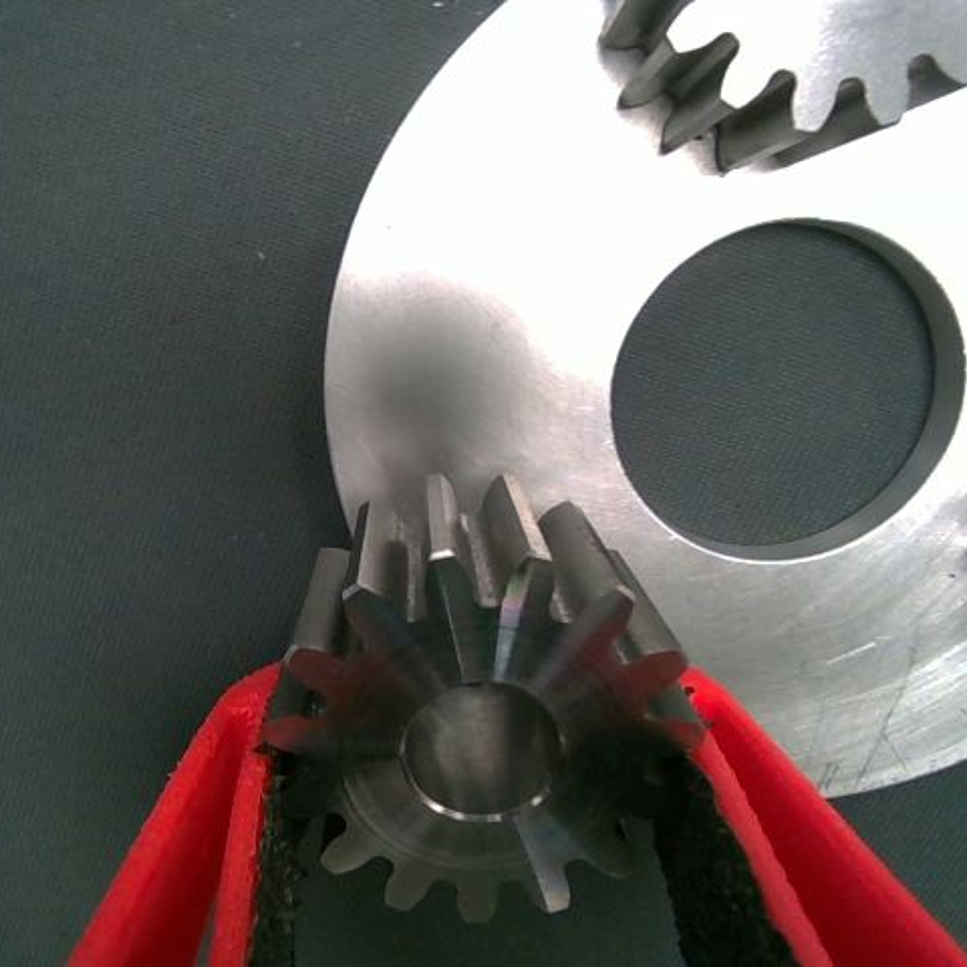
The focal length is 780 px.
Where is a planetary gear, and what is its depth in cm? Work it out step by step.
Pixel: (486, 706)
Edges: (305, 608), (662, 804)
Size in the image = √((662 − 305)² + (804 − 608)²) = 407 px
True size ≈ 4.0 cm
Depth = focal length × true size ÷ size in the image = 780 × 4.0 ÷ 407 = 7.7 cm
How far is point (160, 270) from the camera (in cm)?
12.1
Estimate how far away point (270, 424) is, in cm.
12.5
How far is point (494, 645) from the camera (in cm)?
7.3
